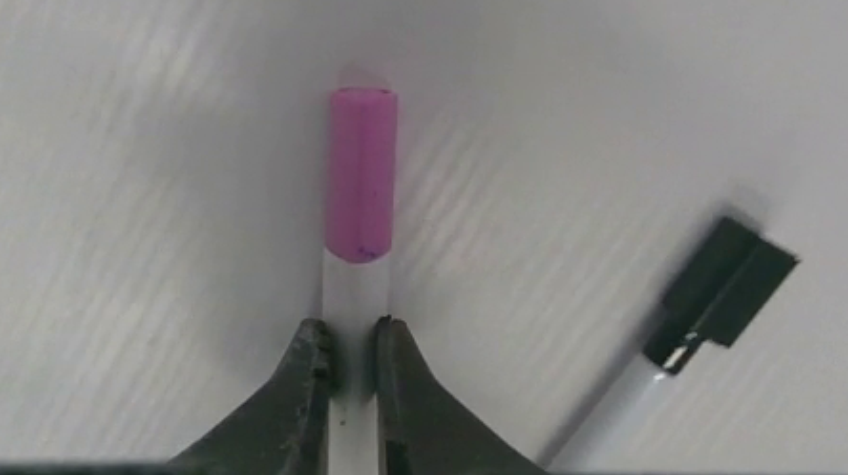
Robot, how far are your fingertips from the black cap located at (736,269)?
75 millimeters.
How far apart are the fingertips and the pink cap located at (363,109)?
45 millimeters.
